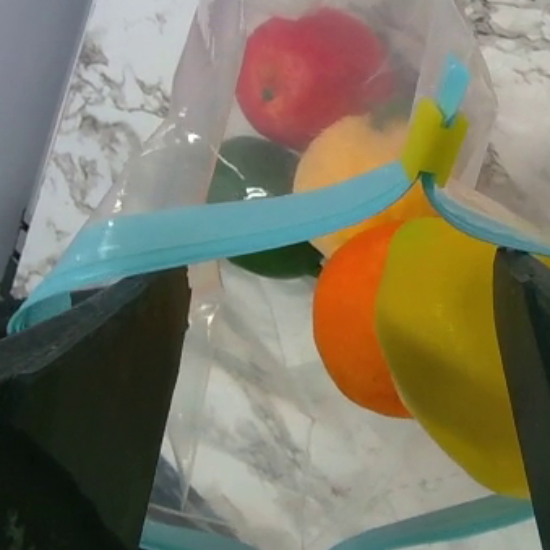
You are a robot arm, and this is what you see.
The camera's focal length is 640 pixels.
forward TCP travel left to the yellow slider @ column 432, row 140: 13 millimetres
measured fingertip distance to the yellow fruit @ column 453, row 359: 38 millimetres
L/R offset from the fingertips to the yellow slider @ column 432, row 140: right: 19 millimetres
